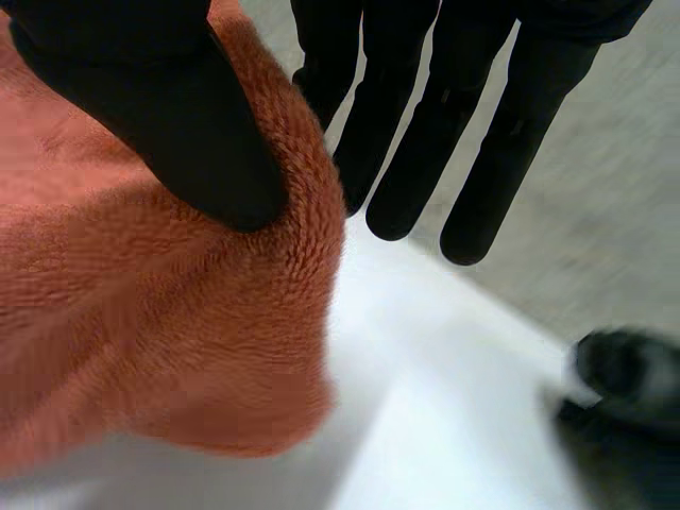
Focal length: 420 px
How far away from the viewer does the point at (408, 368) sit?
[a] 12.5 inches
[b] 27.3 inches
[a] 12.5 inches
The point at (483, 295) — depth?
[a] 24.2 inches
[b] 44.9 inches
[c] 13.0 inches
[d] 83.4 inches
[a] 24.2 inches
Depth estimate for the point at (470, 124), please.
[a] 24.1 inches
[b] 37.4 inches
[a] 24.1 inches
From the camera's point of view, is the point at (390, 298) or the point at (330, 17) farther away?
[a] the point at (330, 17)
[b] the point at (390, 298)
[b] the point at (390, 298)
